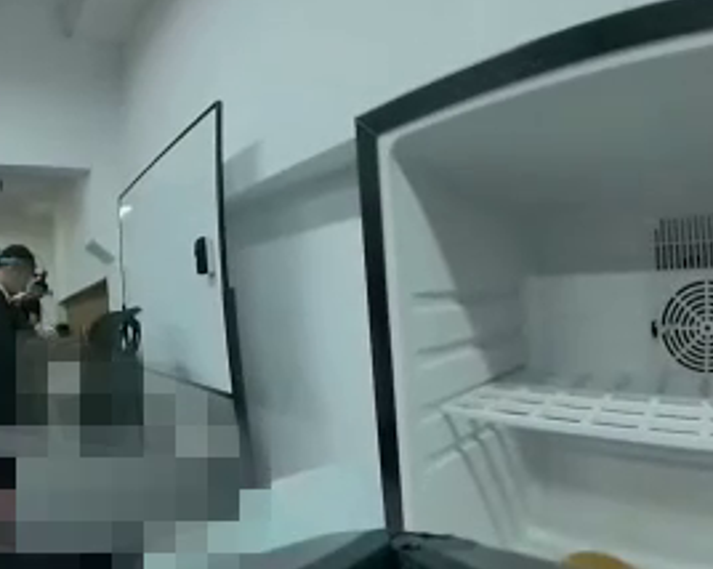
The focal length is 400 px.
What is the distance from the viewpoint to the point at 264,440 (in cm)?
160.0

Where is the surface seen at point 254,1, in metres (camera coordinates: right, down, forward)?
(-0.386, -1.049, 1.341)

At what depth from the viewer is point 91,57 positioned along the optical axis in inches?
103.14

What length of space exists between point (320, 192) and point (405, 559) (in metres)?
1.266

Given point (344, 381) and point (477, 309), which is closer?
point (477, 309)

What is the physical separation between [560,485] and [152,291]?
167.3 cm

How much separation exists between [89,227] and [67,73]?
3.853 feet

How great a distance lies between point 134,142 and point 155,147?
493 millimetres

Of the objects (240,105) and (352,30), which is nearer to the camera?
(352,30)

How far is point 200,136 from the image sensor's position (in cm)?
125.1

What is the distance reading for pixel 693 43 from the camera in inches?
5.33

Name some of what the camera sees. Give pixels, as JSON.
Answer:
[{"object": "container", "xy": [602, 567]}]

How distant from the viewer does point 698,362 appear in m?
0.277

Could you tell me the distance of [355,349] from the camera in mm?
1183

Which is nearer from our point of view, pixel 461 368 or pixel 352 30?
pixel 461 368

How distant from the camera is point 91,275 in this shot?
9.762 feet

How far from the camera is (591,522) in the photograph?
0.340m

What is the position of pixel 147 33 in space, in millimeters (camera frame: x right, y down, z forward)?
(-1357, -1648, 2305)
